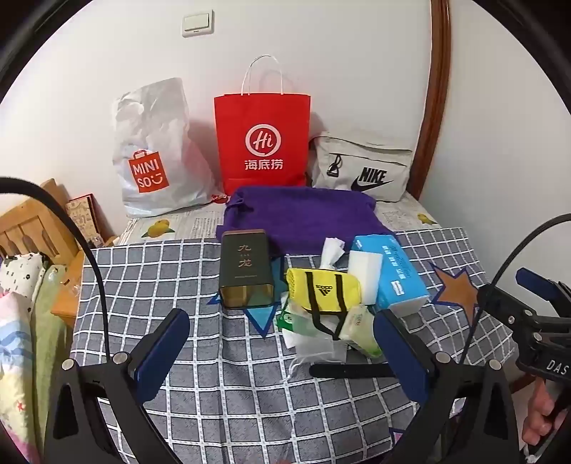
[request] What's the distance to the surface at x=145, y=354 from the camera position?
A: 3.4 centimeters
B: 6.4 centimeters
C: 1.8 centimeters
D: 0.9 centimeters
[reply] B
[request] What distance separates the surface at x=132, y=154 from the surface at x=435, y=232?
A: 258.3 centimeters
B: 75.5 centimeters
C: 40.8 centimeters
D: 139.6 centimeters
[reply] B
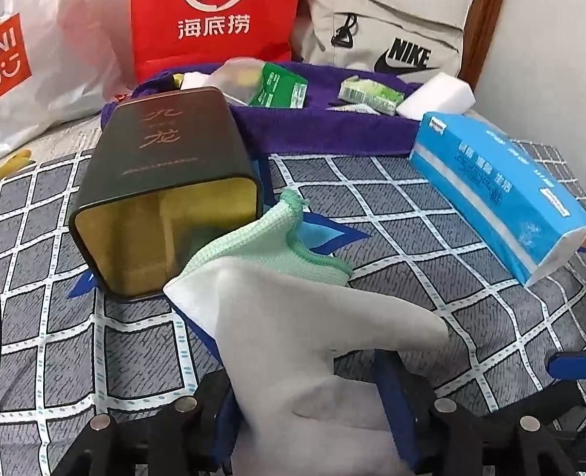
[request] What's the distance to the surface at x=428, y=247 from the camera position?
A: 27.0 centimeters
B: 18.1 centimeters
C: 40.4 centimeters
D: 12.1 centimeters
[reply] B
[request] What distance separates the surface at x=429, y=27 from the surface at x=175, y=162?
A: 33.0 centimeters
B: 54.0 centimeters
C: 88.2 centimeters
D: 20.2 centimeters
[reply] B
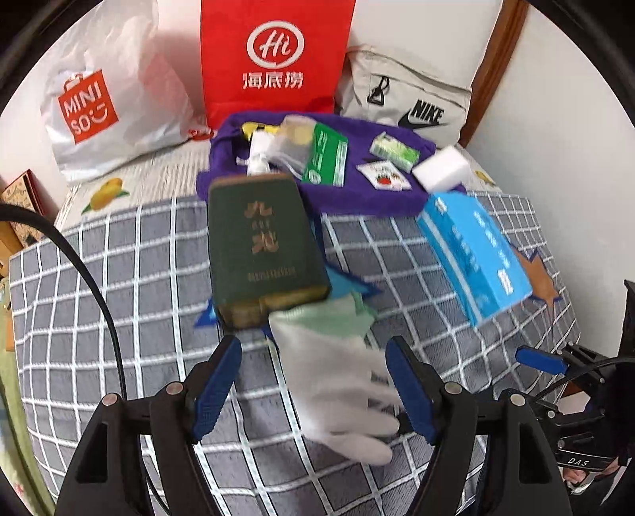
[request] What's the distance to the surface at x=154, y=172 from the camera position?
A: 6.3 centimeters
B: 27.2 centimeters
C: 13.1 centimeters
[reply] B
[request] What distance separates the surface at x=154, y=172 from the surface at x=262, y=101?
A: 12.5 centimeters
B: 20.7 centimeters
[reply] B
